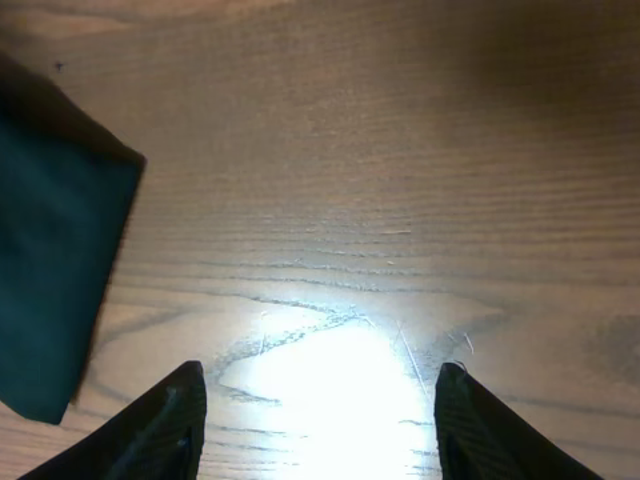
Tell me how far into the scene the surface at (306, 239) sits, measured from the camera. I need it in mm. Roughly 254 mm.
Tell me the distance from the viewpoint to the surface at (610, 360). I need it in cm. It's roughly 22.7 cm from the lens.
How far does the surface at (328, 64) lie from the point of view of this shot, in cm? Estimated at 23.9 cm.
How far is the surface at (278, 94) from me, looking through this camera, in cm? 24.7 cm, roughly.
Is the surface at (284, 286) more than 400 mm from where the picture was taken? No.
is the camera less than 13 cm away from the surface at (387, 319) No.
